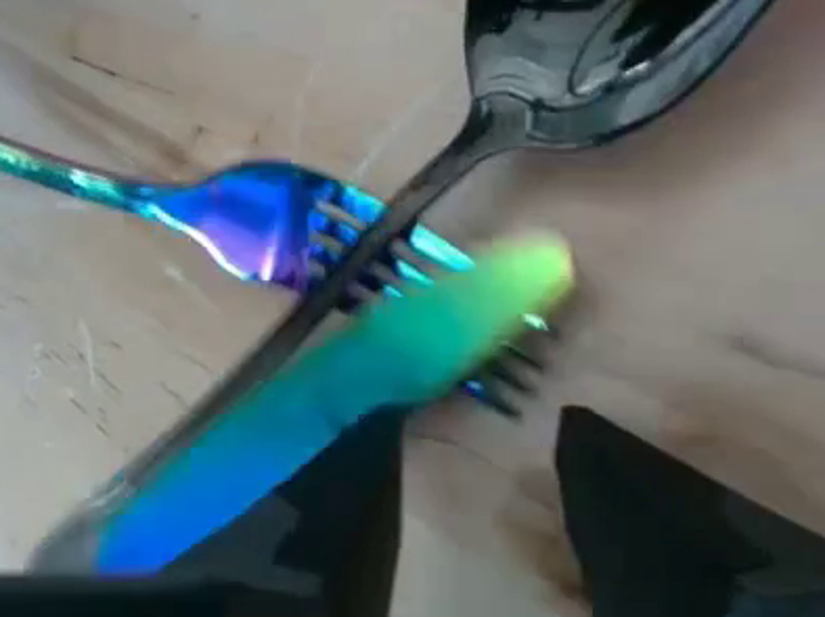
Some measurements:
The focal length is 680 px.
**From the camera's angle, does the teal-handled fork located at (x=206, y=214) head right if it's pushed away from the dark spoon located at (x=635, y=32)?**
No

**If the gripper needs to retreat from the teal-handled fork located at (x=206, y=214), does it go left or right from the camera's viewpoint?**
Right

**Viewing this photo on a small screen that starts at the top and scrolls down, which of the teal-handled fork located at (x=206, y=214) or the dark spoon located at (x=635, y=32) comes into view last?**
The teal-handled fork

